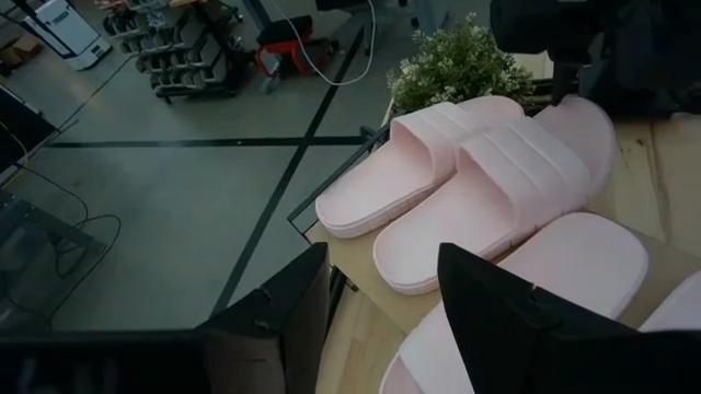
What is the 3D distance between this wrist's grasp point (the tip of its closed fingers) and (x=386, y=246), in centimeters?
23.8

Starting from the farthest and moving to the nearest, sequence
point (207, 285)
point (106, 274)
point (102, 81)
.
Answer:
1. point (102, 81)
2. point (106, 274)
3. point (207, 285)

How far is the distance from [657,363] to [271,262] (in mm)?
1754

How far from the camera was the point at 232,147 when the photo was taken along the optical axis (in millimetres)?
2427

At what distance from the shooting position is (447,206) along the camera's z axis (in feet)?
1.12

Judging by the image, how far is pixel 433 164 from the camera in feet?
1.16

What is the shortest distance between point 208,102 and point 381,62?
1.51 meters

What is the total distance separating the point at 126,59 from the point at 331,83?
3.31m

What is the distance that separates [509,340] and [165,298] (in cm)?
207.8

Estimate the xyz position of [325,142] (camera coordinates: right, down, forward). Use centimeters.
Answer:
(-16.0, -34.0, 210.4)

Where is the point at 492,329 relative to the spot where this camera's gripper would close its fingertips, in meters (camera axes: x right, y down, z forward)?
(0.019, 0.008, -0.036)

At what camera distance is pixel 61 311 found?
2.05 meters

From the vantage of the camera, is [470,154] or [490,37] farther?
[490,37]

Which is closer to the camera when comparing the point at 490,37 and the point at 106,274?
the point at 490,37

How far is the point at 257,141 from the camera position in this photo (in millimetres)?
2363

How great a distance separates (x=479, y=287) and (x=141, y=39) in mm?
3214

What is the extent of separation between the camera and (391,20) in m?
2.65

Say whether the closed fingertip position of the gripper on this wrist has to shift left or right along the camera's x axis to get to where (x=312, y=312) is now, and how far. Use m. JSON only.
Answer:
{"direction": "left", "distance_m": 0.019}

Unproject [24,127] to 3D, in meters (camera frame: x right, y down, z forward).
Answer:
(-3.168, -0.703, 3.387)

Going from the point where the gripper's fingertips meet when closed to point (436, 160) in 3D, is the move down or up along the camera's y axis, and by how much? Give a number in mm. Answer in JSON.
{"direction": "up", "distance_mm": 58}

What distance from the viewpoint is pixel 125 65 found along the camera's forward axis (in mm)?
4254

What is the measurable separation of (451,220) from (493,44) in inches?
10.17

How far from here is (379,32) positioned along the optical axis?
8.572 feet

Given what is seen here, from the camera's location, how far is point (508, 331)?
0.07 meters

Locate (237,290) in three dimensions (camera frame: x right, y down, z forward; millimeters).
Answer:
(-552, 431, 1686)

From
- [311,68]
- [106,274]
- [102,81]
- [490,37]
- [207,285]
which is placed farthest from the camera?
[102,81]

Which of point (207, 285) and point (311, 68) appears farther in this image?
point (311, 68)
